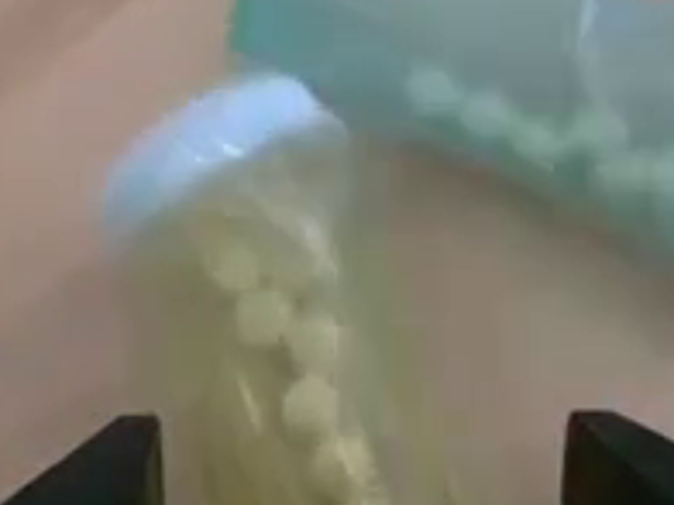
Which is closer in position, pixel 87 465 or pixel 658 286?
pixel 87 465

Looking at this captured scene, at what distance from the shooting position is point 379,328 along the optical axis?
0.380 ft

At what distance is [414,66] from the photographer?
12.1 centimetres

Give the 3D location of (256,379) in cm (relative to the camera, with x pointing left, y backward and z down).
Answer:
(0.8, -11.0, 1.3)

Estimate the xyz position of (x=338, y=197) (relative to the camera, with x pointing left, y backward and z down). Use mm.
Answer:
(0, -116, -6)

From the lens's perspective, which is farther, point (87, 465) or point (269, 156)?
point (269, 156)

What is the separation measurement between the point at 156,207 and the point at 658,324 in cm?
5.7

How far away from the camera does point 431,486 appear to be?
11.4cm

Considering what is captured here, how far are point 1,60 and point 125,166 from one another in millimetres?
31

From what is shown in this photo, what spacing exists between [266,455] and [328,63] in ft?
0.143

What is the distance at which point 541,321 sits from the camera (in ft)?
0.413

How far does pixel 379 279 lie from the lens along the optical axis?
0.403ft

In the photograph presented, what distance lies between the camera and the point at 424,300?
12.7cm

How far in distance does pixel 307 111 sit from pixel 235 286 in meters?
0.020

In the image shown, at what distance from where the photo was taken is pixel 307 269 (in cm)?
11.1

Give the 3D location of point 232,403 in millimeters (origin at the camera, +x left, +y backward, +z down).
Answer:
(11, -111, 15)

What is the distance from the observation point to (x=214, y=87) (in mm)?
134

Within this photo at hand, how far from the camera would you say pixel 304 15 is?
12.4 centimetres

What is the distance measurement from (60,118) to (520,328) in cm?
6.0

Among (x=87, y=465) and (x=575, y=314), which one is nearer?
(x=87, y=465)
